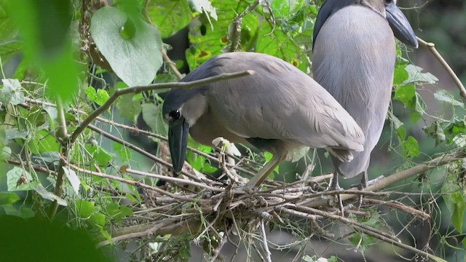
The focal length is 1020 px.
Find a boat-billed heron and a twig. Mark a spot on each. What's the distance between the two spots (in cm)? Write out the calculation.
Boat-billed heron: pixel (258, 112), depth ~ 177.4 cm
Twig: pixel (142, 132), depth ~ 184.5 cm
Offset in the image plane ~ 21.1 cm
Depth offset = 184.5 - 177.4 = 7.1 cm
Total distance = sqrt(offset in the image plane**2 + depth offset**2) = sqrt(21.1**2 + 7.1**2) = 22.3 cm
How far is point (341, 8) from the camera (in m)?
2.061
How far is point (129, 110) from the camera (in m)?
2.079
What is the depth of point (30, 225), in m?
0.773
